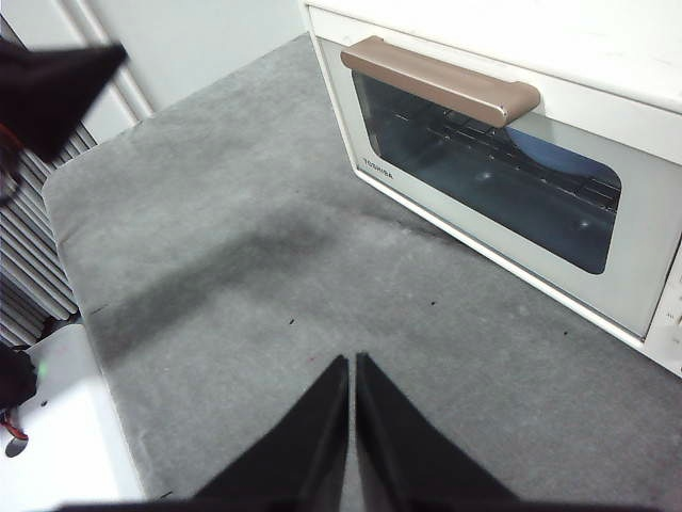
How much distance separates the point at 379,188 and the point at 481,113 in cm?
23.2

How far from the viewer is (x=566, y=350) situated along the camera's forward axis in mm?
346

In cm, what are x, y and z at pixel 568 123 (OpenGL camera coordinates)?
(11.2, 6.7, -24.6)

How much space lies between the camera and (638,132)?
21.7cm

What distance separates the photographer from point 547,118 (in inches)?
10.19

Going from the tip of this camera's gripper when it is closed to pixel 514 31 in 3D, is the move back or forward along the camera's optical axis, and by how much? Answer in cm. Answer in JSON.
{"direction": "forward", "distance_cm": 13.5}

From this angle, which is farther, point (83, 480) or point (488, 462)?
point (83, 480)

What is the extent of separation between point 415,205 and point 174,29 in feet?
2.827

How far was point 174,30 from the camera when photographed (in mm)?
1049

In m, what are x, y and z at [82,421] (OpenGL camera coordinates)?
(-0.223, -0.140, -0.403)

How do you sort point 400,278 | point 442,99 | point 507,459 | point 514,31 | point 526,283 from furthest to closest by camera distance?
point 400,278 > point 526,283 > point 507,459 > point 442,99 > point 514,31

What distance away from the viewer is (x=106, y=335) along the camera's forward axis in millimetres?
465

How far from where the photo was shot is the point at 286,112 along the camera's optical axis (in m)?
0.654

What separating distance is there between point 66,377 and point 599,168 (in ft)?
1.502

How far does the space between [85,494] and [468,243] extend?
0.360m

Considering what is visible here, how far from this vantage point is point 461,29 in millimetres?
279

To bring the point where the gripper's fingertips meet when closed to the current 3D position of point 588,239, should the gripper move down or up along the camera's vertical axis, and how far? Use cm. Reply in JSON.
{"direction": "up", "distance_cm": 3.9}

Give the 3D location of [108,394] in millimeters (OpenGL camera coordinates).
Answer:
(-208, -121, -418)

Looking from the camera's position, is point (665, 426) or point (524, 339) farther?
point (524, 339)

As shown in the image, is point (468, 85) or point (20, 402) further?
point (20, 402)

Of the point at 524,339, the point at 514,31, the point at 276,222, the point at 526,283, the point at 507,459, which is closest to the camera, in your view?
the point at 514,31

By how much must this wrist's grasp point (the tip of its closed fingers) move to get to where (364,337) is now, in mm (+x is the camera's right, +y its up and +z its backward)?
(12, -38, -270)

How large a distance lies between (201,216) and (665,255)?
1.478 feet

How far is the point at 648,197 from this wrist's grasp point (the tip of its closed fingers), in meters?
0.191

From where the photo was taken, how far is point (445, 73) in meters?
0.288

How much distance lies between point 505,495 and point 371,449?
32 mm

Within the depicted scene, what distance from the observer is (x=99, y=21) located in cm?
101.2
